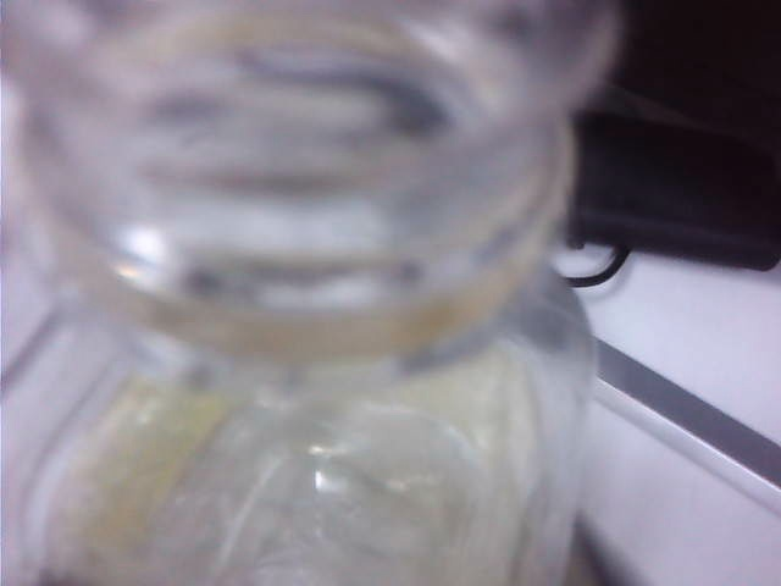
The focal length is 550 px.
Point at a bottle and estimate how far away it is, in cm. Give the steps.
Location: (316, 294)
Edges: (10, 292), (570, 292)
Size in the image = 570 - 10 = 560 px
Actual size ~ 21.9 cm
Depth = focal length * actual size / size in the image = 550 * 21.9 / 560 = 21.5 cm
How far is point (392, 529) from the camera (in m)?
0.174
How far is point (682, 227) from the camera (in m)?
0.232
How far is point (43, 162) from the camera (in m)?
0.248
